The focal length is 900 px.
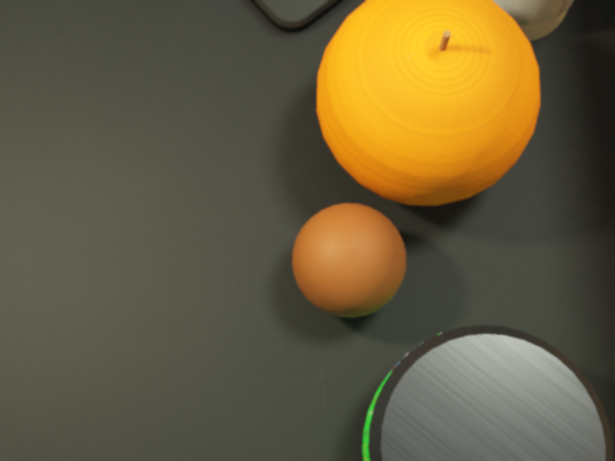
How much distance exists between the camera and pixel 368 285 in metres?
0.32

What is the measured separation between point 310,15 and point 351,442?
0.580 ft

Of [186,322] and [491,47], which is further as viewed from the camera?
[186,322]

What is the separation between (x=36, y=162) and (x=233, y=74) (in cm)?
9.0

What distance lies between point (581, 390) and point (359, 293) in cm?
8.4

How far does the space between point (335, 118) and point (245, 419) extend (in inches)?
4.69

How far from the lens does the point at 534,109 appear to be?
32.2 cm

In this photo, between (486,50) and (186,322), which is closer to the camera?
(486,50)

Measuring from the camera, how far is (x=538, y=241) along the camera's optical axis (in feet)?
1.20

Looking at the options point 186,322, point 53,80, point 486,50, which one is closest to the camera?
point 486,50

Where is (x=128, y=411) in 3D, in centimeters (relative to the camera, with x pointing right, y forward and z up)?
(-6.8, 34.5, -6.9)

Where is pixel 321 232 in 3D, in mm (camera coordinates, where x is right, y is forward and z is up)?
(5, 325, -1)

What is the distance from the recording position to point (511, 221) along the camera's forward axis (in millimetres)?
367

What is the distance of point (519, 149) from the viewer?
324 mm

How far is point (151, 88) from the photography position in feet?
1.25

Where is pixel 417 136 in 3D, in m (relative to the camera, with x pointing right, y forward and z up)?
(0.037, 0.305, 0.032)

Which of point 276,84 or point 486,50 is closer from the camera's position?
point 486,50

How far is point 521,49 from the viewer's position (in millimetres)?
315

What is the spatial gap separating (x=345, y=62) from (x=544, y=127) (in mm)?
108

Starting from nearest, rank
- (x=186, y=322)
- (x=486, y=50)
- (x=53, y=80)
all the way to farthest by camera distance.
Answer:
1. (x=486, y=50)
2. (x=186, y=322)
3. (x=53, y=80)

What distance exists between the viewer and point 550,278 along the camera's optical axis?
0.36 meters

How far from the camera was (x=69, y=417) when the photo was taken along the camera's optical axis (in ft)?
1.13
